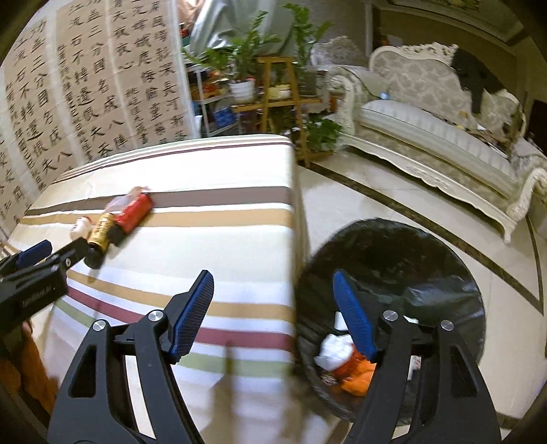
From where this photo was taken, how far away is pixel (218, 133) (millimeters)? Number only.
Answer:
1341
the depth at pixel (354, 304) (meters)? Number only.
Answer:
0.084
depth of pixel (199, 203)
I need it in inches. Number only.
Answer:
8.9
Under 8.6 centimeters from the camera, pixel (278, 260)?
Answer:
no
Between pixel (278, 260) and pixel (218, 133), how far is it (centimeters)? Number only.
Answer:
139.5
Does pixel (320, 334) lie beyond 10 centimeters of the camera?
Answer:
yes
